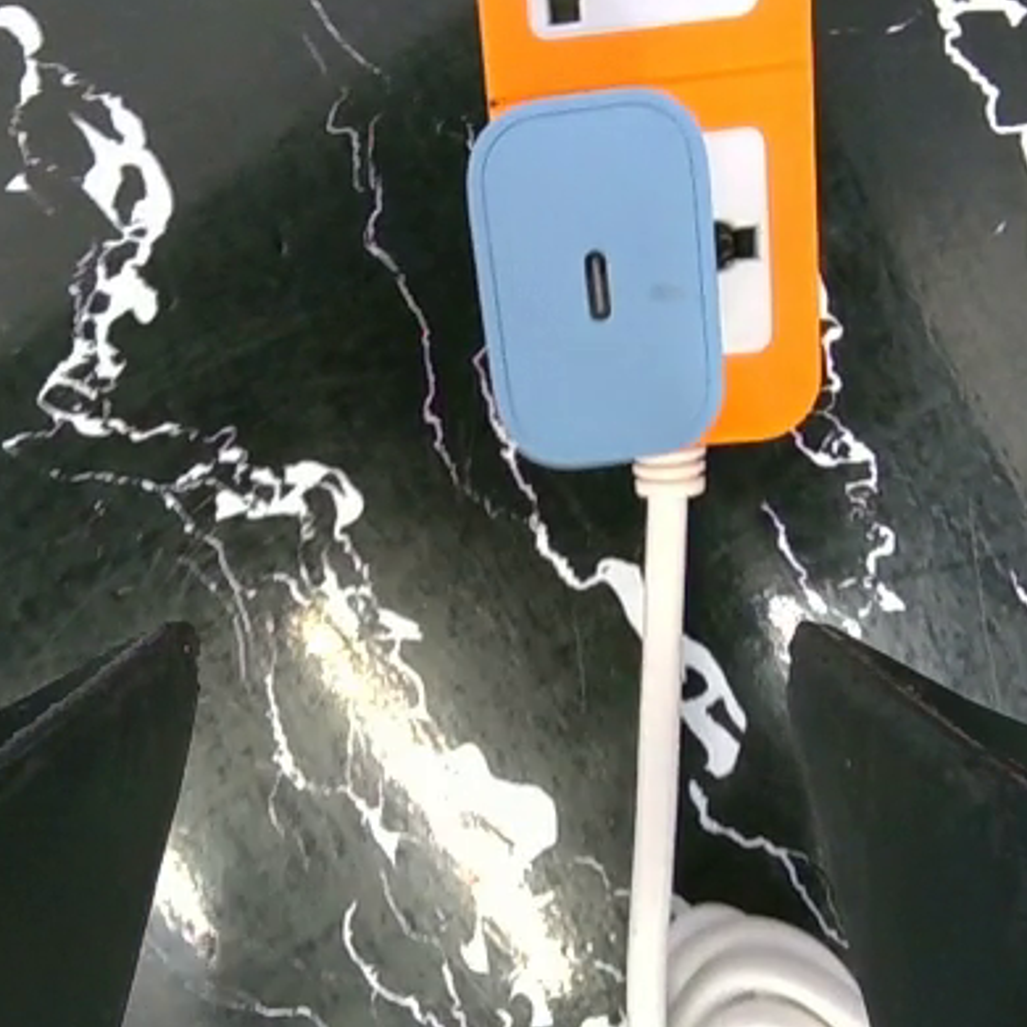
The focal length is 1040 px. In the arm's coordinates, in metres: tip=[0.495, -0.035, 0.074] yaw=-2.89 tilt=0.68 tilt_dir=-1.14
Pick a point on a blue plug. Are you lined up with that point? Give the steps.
Blue plug: pixel (585, 188)
Going straight down, the gripper lands at: (533, 553)
Gap right in the image ≈ 0.015 m
Gap up in the image ≈ 0.061 m
Image right, in the arm's axes = (cos(yaw), sin(yaw)) = (cos(-2.89), sin(-2.89)) = (-0.969, -0.249)
Image up, in the arm's axes = (-sin(yaw), cos(yaw)) = (0.249, -0.969)
Move = gap right * image right + gap up * image up = 0.015 * (-0.969, -0.249) + 0.061 * (0.249, -0.969) = (0.001, -0.063) m
Goal = tip + move = (0.495, -0.035) + (0.001, -0.063) = (0.496, -0.098) m
Distance to move = sqrt(0.001^2 + (-0.063)^2) = 0.063 m
Lined up (within 0.02 m)? 0.063 >= 0.02, so no
